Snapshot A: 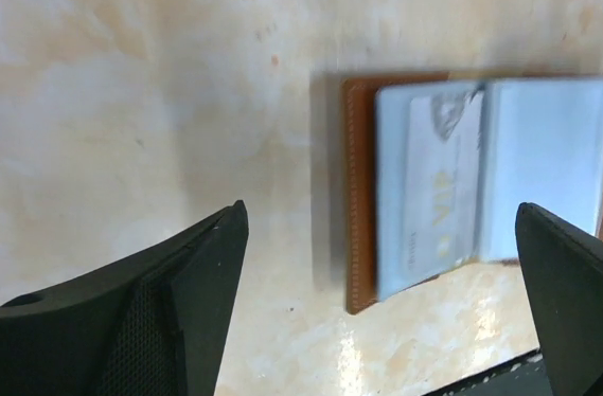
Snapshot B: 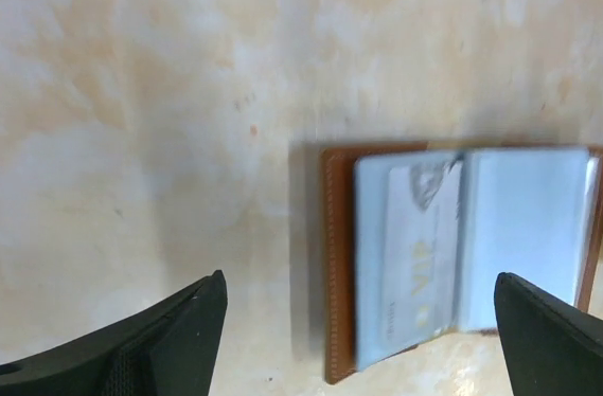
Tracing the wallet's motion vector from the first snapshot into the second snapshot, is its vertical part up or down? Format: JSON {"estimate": "down"}
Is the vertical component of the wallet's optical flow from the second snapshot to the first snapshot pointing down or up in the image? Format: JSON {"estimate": "up"}
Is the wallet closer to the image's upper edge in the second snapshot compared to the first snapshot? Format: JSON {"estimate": "no"}
